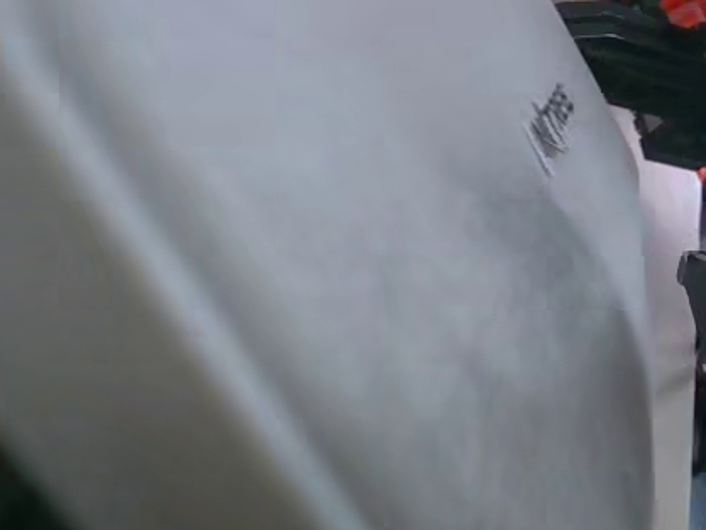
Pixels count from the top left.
From the viewpoint of this photo, pixel 273,417 is 2 inches away.
Taking depth into account, pixel 77,107 and pixel 197,422 are 1 inch apart.
The distance separating pixel 9,193 and pixel 273,417 is roughly 1 inch.
